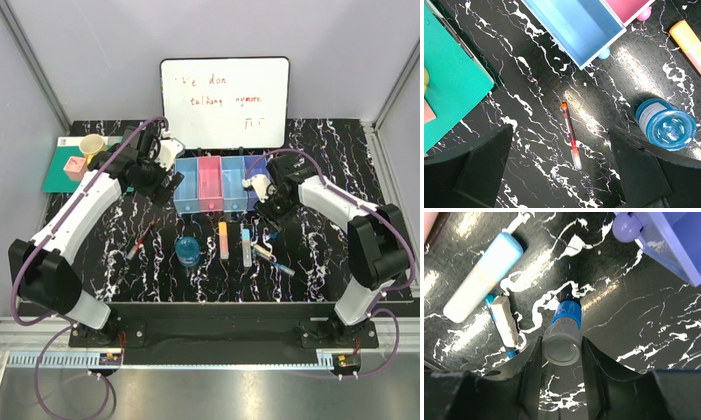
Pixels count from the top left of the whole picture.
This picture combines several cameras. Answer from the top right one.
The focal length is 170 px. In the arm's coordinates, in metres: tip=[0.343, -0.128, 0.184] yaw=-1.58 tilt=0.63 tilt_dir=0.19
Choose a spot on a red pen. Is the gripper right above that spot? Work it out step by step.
Red pen: at (570, 134)
Spot straight below the gripper: (575, 93)
Offset right in the image ≈ -0.007 m
Offset up in the image ≈ -0.080 m
Image right, in the arm's axes = (cos(yaw), sin(yaw)) = (cos(-1.58), sin(-1.58)) = (-0.009, -1.000)
Image up, in the arm's axes = (-sin(yaw), cos(yaw)) = (1.000, -0.009)
Move = offset right × image right + offset up × image up = -0.007 × (-0.009, -1.000) + (-0.080) × (1.000, -0.009) = (-0.080, 0.008) m
Target = tip + move = (0.343, -0.128) + (-0.080, 0.008) = (0.263, -0.120) m
Distance to move = √((-0.080)² + 0.008²) = 0.080 m
Lined up (within 0.02 m)? 0.080 ≥ 0.02, so no
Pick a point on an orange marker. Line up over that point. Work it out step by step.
Orange marker: at (686, 37)
Spot straight below the gripper: (575, 93)
Offset right in the image ≈ 0.163 m
Offset up in the image ≈ 0.096 m
Image right, in the arm's axes = (cos(yaw), sin(yaw)) = (cos(-1.58), sin(-1.58)) = (-0.009, -1.000)
Image up, in the arm's axes = (-sin(yaw), cos(yaw)) = (1.000, -0.009)
Move = offset right × image right + offset up × image up = 0.163 × (-0.009, -1.000) + 0.096 × (1.000, -0.009) = (0.095, -0.164) m
Target = tip + move = (0.343, -0.128) + (0.095, -0.164) = (0.438, -0.292) m
Distance to move = √(0.095² + (-0.164)²) = 0.190 m
Lined up to begin with (within 0.02 m)? 0.190 ≥ 0.02, so no
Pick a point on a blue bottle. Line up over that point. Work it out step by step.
Blue bottle: at (666, 125)
Spot straight below the gripper: (575, 93)
Offset right in the image ≈ 0.134 m
Offset up in the image ≈ -0.028 m
Image right, in the arm's axes = (cos(yaw), sin(yaw)) = (cos(-1.58), sin(-1.58)) = (-0.009, -1.000)
Image up, in the arm's axes = (-sin(yaw), cos(yaw)) = (1.000, -0.009)
Move = offset right × image right + offset up × image up = 0.134 × (-0.009, -1.000) + (-0.028) × (1.000, -0.009) = (-0.029, -0.134) m
Target = tip + move = (0.343, -0.128) + (-0.029, -0.134) = (0.314, -0.262) m
Distance to move = √((-0.029)² + (-0.134)²) = 0.137 m
Lined up to begin with (within 0.02 m)? 0.137 ≥ 0.02, so no
